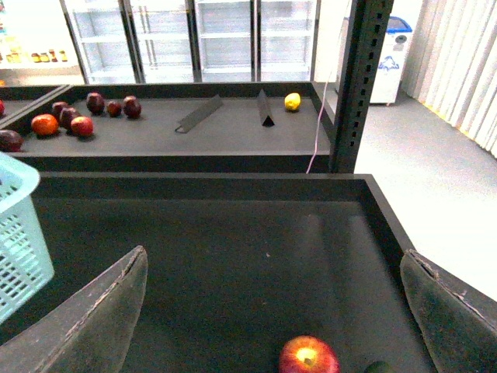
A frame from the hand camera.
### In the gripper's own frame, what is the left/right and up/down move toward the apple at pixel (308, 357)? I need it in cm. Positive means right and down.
(+7.1, +32.4)

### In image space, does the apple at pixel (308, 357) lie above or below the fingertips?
below

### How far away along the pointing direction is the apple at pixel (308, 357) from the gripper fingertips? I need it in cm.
16.5

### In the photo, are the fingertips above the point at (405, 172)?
no

